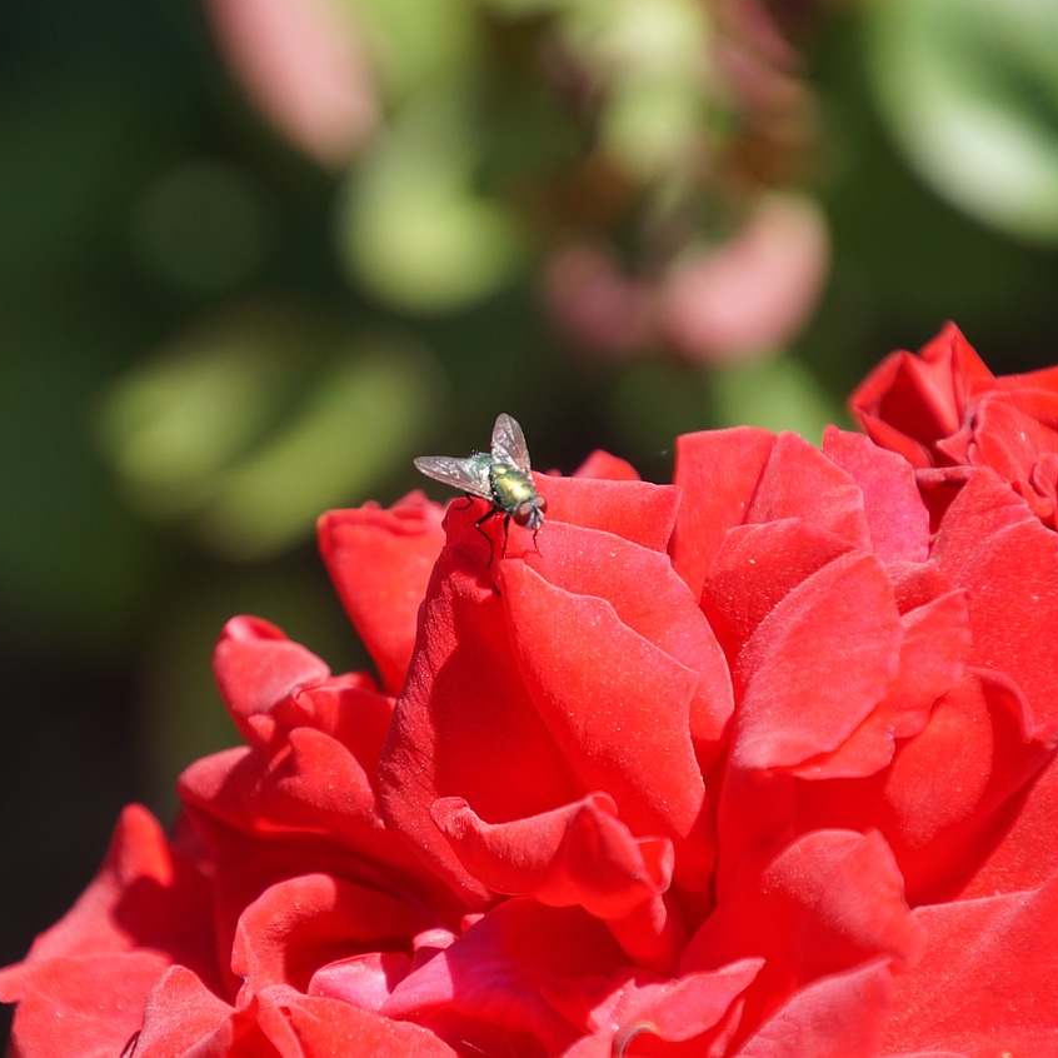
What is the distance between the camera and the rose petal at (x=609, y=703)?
About 19.3 centimetres.
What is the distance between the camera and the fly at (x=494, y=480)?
About 19.9 centimetres.
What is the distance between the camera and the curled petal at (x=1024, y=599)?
About 19.3 centimetres.
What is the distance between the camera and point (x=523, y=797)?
About 20.2 centimetres.
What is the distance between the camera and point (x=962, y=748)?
About 19.0 centimetres.
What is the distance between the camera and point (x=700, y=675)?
About 19.6 centimetres.
